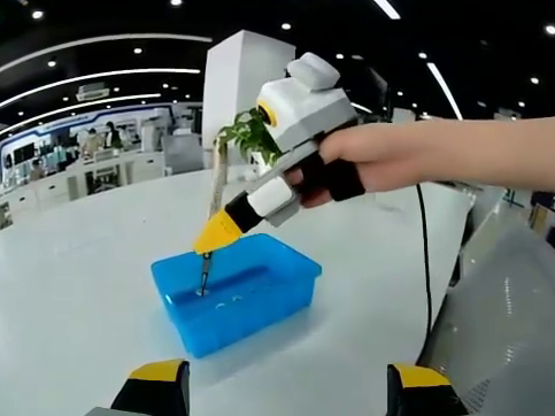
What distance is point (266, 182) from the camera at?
Around 183 millimeters
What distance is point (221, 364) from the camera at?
Around 189 millimeters
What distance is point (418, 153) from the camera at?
Around 172 millimeters
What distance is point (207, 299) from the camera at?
Around 277 millimeters
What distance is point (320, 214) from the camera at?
Around 610 millimeters
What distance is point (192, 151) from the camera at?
Around 2578 millimeters
